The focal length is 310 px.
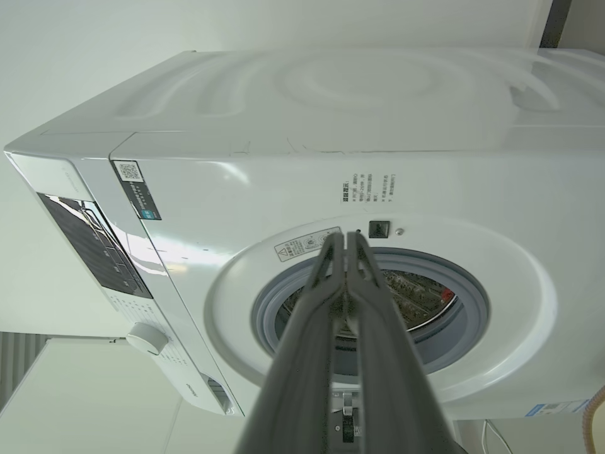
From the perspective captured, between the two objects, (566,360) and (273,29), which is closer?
(566,360)

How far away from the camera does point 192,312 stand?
43.0 cm

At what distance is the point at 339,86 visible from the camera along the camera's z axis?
419mm

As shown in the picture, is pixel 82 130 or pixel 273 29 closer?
pixel 82 130

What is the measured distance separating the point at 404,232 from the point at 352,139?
12.0 centimetres

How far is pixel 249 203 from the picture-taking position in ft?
0.99

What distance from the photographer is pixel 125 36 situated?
743 millimetres

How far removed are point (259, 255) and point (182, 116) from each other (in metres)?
0.17

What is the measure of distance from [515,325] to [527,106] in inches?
12.08

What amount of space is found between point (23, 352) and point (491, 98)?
198.1cm

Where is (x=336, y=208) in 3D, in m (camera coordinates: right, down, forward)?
(0.033, -0.018, 0.294)

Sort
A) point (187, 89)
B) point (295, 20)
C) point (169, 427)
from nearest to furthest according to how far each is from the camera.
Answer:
1. point (187, 89)
2. point (295, 20)
3. point (169, 427)

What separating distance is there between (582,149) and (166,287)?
18.23 inches

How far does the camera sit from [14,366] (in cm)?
142.9

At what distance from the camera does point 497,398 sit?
53.1 cm

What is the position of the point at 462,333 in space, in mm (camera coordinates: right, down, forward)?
(248, 165, 453)

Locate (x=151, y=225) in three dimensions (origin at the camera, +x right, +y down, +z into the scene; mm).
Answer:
(-153, -2, 334)

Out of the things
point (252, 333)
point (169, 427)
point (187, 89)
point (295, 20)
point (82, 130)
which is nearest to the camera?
point (82, 130)

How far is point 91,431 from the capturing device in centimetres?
113.1

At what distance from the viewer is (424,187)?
0.27 metres

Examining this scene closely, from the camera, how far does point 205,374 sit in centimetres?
55.8

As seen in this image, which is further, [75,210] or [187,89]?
[187,89]

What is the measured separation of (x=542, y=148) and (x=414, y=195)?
11.5cm
